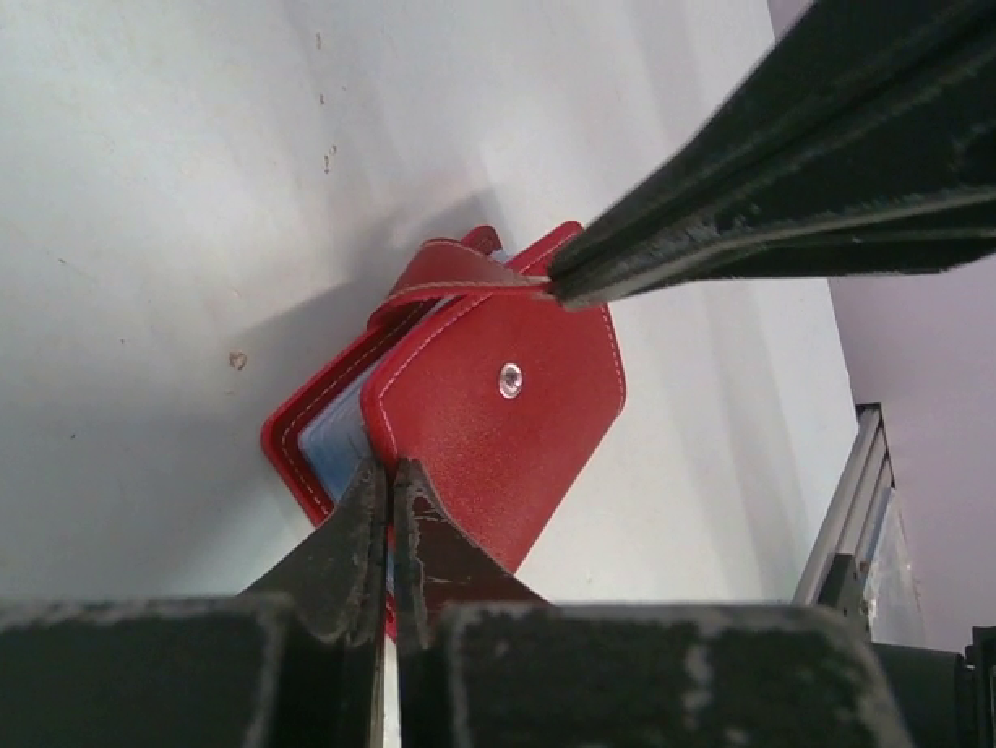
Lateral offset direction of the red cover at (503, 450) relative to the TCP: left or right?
Right.
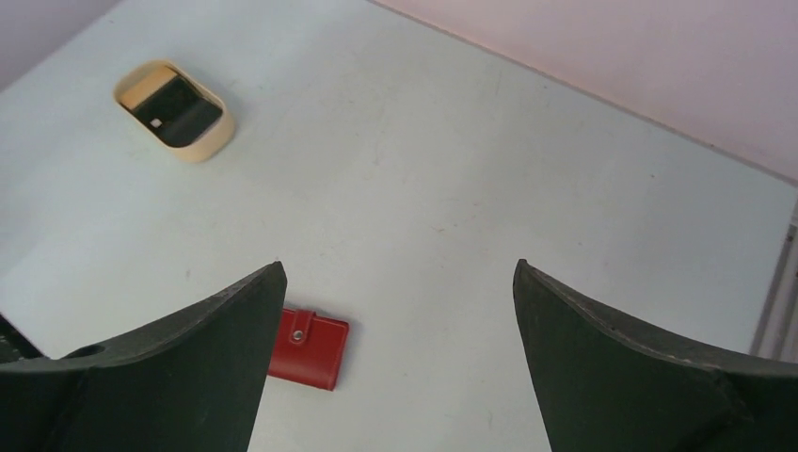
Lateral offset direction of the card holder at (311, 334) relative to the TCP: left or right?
Left.
